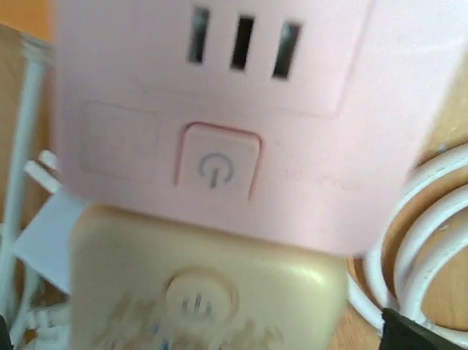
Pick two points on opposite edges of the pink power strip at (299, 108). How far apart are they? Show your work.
Physical size ≈ 5.7 cm
Edge pixels: (57, 108), (438, 108)
Size in the image = 438 - 57 = 381 px
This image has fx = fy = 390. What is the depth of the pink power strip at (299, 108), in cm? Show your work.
Depth = focal length × physical size / size in the image = 390 × 5.7 / 381 = 5.8 cm
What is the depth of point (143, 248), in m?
0.07
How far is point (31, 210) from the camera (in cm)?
18.4
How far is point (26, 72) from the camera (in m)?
0.14
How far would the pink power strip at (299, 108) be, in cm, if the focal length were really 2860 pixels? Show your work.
Depth = focal length × physical size / size in the image = 2860 × 5.7 / 381 = 42.8 cm
